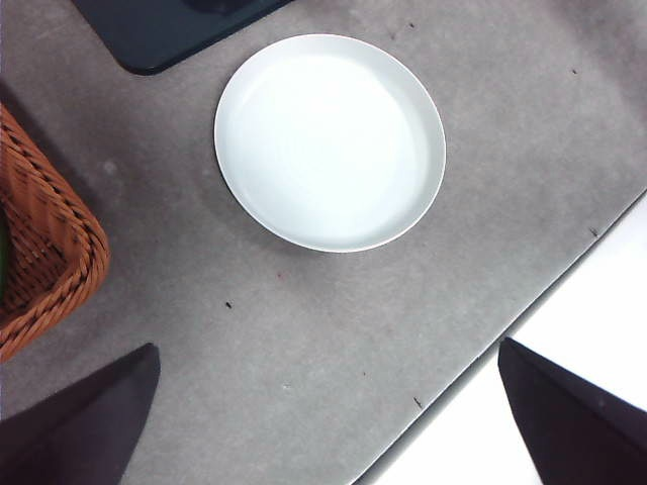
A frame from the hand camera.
Would a person carrying the plate near [329, 135] over to the wicker basket near [59, 257] have to move it toward the right or the left side of the photo?
left
Toward the plate near [329, 135] in the image: is the wicker basket near [59, 257] moved up or down?
up
